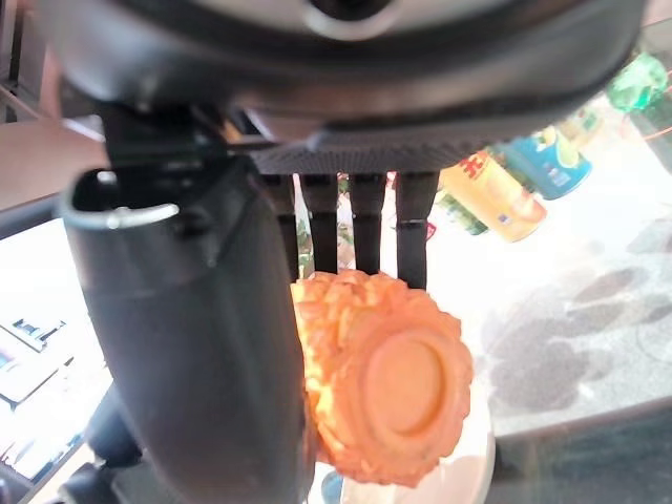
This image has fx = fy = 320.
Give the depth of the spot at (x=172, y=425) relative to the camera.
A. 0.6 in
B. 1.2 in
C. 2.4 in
C
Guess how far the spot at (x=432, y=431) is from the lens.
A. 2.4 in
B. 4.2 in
B
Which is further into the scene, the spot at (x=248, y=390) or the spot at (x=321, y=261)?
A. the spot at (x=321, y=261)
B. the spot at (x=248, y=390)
A
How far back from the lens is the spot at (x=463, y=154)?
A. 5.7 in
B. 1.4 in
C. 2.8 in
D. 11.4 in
C
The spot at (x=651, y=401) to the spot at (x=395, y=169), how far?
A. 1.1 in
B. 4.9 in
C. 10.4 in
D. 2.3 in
C
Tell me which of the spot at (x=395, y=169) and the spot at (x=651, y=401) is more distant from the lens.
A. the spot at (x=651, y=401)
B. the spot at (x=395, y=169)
A
